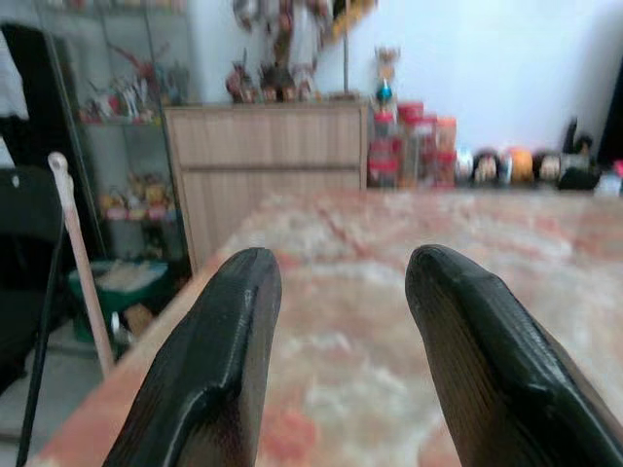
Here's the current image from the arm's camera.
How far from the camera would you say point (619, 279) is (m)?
~0.436 meters
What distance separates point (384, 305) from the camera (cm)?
~39.6 centimeters
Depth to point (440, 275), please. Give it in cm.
~8.3 centimeters
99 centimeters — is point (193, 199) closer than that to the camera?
no
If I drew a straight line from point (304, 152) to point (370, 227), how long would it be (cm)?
~57.0 centimeters
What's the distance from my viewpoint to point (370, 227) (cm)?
~61.7 centimeters
